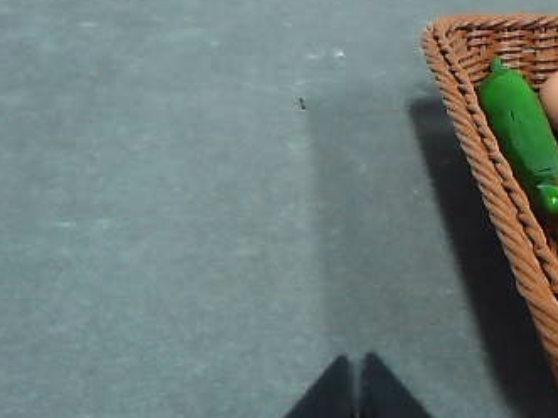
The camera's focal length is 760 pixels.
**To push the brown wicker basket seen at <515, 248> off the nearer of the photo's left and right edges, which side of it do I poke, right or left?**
Left.

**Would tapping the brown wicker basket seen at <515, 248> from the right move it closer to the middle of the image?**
Yes.

